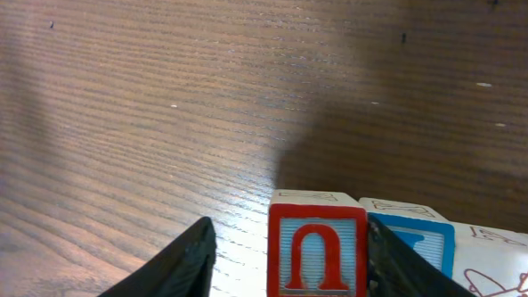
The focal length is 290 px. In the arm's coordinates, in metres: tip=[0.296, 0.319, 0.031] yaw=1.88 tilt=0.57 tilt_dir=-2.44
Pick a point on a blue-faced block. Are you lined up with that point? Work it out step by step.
Blue-faced block: pixel (418, 235)
Going straight down, the gripper lands at: (281, 241)
Offset right in the image ≈ 0.044 m
Offset up in the image ≈ 0.003 m
Image right, in the arm's axes = (cos(yaw), sin(yaw)) = (cos(1.88), sin(1.88)) = (-0.304, 0.953)
Image up, in the arm's axes = (-sin(yaw), cos(yaw)) = (-0.953, -0.304)
Move = offset right · image right + offset up · image up = 0.044 · (-0.304, 0.953) + 0.003 · (-0.953, -0.304) = (-0.016, 0.041) m
Target = tip + move = (0.296, 0.319) + (-0.016, 0.041) = (0.280, 0.360) m
Distance to move = √((-0.016)² + 0.041²) = 0.044 m
Lined up (within 0.02 m)? 0.044 ≥ 0.02, so no
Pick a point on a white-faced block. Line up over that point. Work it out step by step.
White-faced block: pixel (507, 266)
Going straight down, the gripper lands at: (281, 241)
Offset right in the image ≈ 0.070 m
Offset up in the image ≈ -0.005 m
Image right, in the arm's axes = (cos(yaw), sin(yaw)) = (cos(1.88), sin(1.88)) = (-0.304, 0.953)
Image up, in the arm's axes = (-sin(yaw), cos(yaw)) = (-0.953, -0.304)
Move = offset right · image right + offset up · image up = 0.070 · (-0.304, 0.953) + (-0.005) · (-0.953, -0.304) = (-0.017, 0.068) m
Target = tip + move = (0.296, 0.319) + (-0.017, 0.068) = (0.279, 0.387) m
Distance to move = √((-0.017)² + 0.068²) = 0.070 m
Lined up before moving (within 0.02 m)? 0.070 ≥ 0.02, so no
